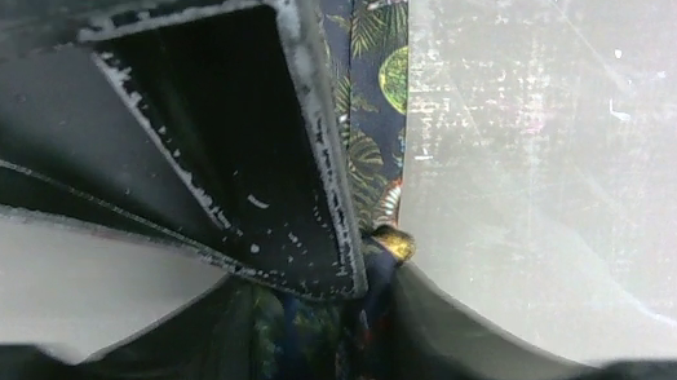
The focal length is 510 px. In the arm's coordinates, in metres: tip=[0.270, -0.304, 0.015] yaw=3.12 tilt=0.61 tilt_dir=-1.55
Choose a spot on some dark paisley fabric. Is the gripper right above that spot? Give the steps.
Dark paisley fabric: pixel (322, 362)
Spot straight below the gripper: (325, 260)
Offset right in the image ≈ 0.001 m
Offset up in the image ≈ -0.012 m
Image right, in the arm's axes = (cos(yaw), sin(yaw)) = (cos(3.12), sin(3.12)) = (-1.000, 0.022)
Image up, in the arm's axes = (-sin(yaw), cos(yaw)) = (-0.022, -1.000)
Move = offset right × image right + offset up × image up = 0.001 × (-1.000, 0.022) + (-0.012) × (-0.022, -1.000) = (-0.001, 0.012) m
New position = tip + move = (0.270, -0.304) + (-0.001, 0.012) = (0.269, -0.292) m
Distance to move = √((-0.001)² + 0.012²) = 0.012 m
Lined up (within 0.02 m)? 0.012 < 0.02, so yes
